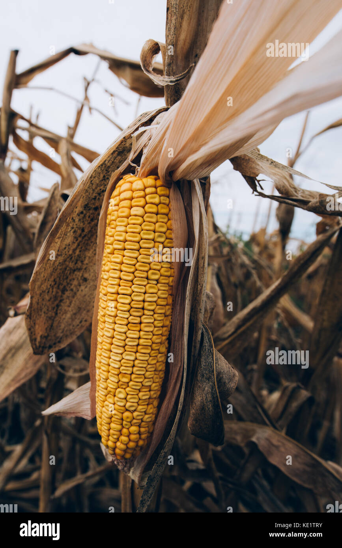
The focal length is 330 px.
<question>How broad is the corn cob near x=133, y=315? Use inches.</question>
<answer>About 1.8in.</answer>
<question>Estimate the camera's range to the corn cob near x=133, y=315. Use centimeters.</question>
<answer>I'd estimate 21.1cm.</answer>
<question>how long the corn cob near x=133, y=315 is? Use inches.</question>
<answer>close to 7.0in</answer>
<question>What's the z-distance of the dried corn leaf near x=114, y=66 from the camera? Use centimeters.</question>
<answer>35.5cm from the camera.</answer>
